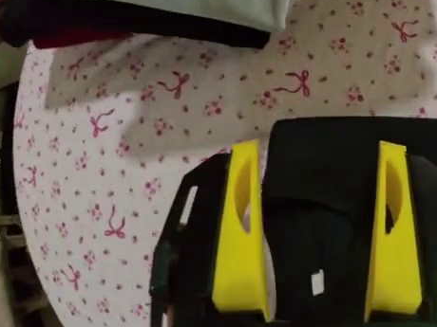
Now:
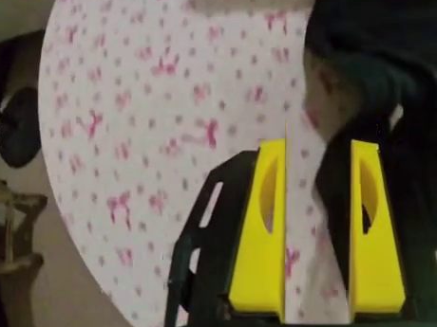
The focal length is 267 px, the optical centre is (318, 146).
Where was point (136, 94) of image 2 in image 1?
[97, 257]
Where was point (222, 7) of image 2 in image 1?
[154, 151]
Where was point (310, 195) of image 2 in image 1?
out of view
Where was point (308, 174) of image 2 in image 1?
out of view
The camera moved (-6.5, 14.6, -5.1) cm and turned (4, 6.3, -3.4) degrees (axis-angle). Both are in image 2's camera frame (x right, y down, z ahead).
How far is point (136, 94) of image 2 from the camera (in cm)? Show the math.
In image 1: (97, 257)
Lens distortion: too large to triangulate
Depth ≈ 20.1 cm
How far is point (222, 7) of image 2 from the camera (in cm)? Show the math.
In image 1: (154, 151)
Lens distortion: too large to triangulate
Depth ≈ 23.4 cm
